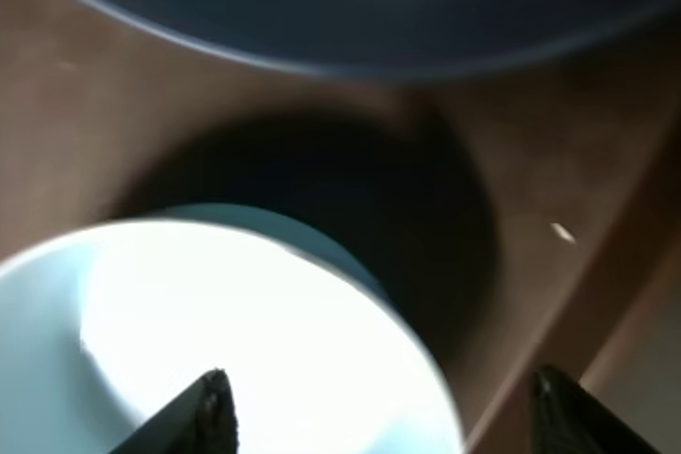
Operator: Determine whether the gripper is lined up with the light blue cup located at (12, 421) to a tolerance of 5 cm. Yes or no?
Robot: no
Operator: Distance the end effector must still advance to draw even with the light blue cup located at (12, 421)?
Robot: about 3.5 cm
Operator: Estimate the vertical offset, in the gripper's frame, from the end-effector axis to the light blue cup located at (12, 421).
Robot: 3.7 cm down
